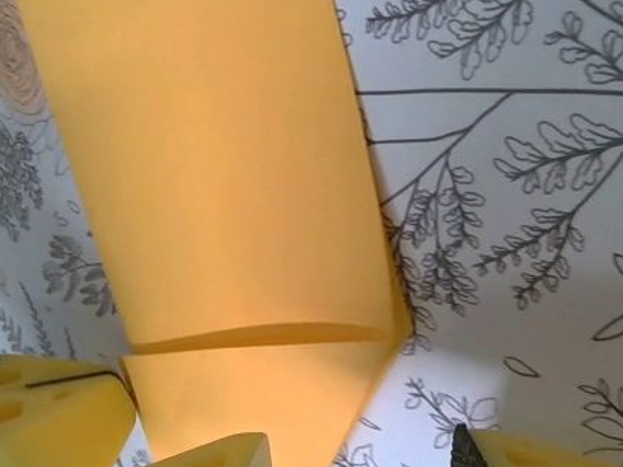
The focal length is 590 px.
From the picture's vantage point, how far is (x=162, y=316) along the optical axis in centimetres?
14.9

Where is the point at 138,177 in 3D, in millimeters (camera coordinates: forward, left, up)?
(139, 39, 13)

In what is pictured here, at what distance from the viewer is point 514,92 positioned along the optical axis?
0.079 meters

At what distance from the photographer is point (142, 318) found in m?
0.156

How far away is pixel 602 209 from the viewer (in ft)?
0.248

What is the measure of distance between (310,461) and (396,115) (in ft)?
0.260

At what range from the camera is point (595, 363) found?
0.269ft

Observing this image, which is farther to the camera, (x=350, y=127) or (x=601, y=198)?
(x=350, y=127)

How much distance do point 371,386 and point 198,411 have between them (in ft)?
0.187

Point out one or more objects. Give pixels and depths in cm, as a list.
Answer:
- paper (212, 157): 12.1 cm

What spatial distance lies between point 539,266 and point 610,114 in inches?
0.94

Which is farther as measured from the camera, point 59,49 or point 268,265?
point 59,49

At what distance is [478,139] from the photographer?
8.4cm

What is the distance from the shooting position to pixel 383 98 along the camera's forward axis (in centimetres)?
9.3

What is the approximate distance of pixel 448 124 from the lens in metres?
0.087

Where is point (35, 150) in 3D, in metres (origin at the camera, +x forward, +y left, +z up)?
(0.176, 0.079, 0.024)

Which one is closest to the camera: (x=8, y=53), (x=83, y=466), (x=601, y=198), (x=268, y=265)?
(x=601, y=198)

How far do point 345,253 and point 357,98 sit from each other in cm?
2.7
